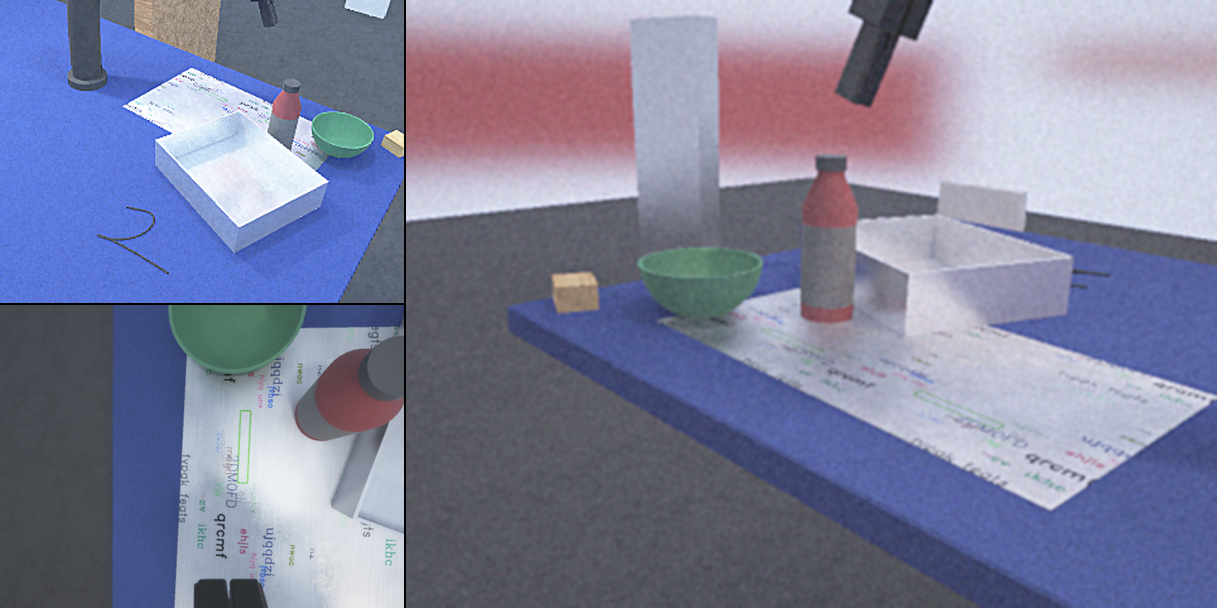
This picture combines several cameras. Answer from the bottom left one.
From the fingertips, the distance to the bowl comes to 28 centimeters.
In the plane perpendicular to the gripper's axis, the tool must move to align with the bottle by 8 centimeters to the right and 6 centimeters up.
